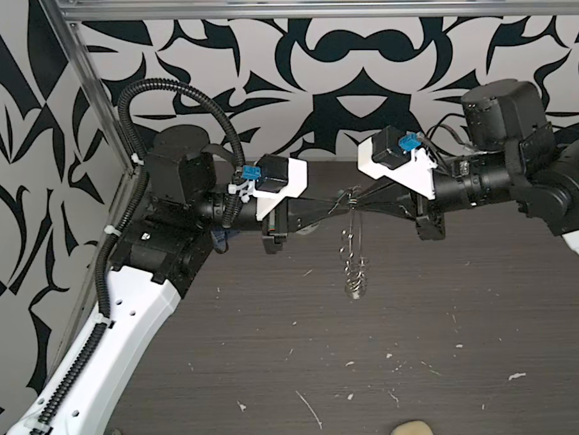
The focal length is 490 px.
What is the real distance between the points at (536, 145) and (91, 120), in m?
1.016
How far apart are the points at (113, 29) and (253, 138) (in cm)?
38.5
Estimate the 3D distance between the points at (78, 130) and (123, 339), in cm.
76.6
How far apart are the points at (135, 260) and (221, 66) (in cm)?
68.6
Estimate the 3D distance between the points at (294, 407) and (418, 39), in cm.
76.8
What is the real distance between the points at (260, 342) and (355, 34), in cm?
65.2
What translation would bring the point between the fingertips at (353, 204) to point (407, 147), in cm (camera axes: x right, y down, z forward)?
4.8, -5.4, -12.0
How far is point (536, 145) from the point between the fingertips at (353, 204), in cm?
21.7
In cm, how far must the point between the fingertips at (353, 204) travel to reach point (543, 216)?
22.2
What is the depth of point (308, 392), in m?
0.868
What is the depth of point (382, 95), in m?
1.128
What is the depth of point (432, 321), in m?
0.969
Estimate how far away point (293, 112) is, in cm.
116.1
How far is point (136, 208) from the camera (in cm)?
52.9
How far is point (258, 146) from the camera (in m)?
1.239
